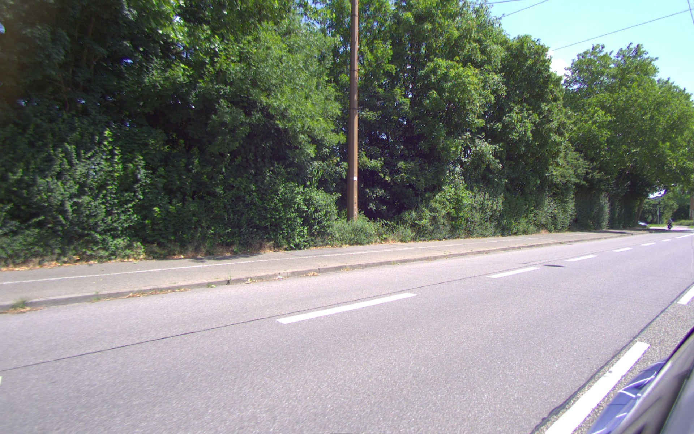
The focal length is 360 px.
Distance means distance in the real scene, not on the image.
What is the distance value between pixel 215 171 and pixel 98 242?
12.7ft

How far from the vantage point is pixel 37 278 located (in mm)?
7299

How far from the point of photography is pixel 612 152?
31.8 meters

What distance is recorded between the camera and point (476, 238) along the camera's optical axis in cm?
1988

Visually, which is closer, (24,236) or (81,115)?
(24,236)

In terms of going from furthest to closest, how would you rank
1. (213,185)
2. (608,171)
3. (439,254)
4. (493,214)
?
(608,171) > (493,214) > (439,254) > (213,185)

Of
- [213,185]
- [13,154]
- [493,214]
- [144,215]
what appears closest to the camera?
[13,154]

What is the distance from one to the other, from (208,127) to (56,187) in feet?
13.0

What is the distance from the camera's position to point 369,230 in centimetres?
1608

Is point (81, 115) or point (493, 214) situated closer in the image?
point (81, 115)

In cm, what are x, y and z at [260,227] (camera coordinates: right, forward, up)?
(-293, 1278, -50)

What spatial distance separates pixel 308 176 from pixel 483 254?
7.83 m

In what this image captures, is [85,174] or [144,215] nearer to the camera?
[85,174]

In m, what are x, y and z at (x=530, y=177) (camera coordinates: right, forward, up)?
(13.08, 24.98, 2.36)

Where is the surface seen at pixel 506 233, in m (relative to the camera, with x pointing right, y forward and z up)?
(10.93, 23.91, -1.34)

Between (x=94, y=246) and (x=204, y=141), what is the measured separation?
13.8ft

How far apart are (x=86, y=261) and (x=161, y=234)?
1961 mm

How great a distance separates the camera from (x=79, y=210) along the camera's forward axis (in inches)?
364

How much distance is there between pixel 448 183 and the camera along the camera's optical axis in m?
20.3

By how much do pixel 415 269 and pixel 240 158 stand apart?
682 cm

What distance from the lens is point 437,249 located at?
14.4 meters

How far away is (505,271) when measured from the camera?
386 inches

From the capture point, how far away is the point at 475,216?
21.2 m
